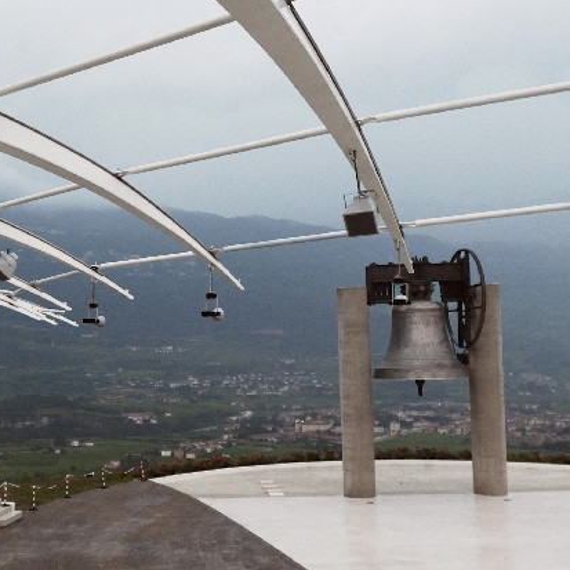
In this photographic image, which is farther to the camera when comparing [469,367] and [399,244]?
[469,367]

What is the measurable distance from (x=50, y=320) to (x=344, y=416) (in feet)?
42.4

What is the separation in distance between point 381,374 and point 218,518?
5844mm

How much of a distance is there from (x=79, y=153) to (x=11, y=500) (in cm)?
1429

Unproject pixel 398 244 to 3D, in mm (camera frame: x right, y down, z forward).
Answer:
(2479, -870, 14160)

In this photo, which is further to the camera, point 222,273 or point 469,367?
point 469,367

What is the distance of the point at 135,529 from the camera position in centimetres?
1510

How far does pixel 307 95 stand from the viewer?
280 inches

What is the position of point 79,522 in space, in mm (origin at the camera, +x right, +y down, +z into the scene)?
(-5436, 6298, 15665)

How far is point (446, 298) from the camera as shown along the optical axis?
18.9 m

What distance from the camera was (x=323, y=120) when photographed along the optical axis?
792 cm

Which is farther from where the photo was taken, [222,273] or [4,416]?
[4,416]

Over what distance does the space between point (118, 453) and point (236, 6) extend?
63.9 meters

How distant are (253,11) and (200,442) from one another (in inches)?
2881

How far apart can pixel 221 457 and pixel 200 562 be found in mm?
12500

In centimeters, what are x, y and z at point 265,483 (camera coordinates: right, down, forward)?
(-67, 695, 2135)

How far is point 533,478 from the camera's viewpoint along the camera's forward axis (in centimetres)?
2240

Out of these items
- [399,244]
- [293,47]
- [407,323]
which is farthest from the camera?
[407,323]

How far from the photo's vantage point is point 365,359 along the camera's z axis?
18734mm

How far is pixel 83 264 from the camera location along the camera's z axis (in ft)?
48.4

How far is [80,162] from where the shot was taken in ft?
31.1

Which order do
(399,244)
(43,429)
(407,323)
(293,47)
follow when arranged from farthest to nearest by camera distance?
(43,429) → (407,323) → (399,244) → (293,47)

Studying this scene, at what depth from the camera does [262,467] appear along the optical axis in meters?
24.6
